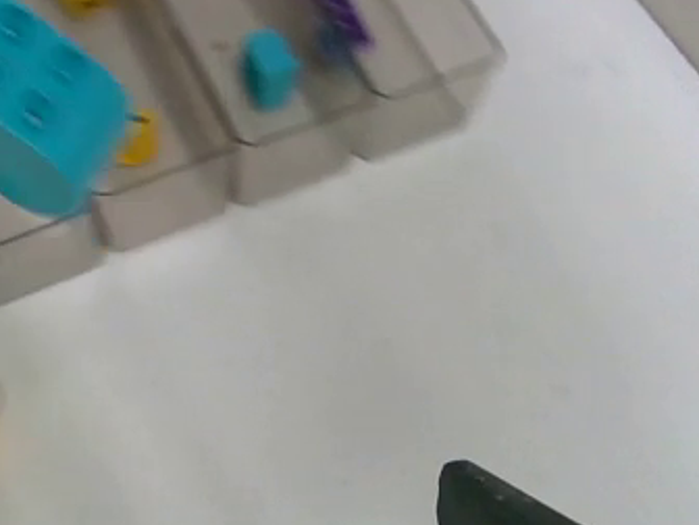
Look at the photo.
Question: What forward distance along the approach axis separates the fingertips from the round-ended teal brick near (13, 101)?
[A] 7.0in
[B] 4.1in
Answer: B

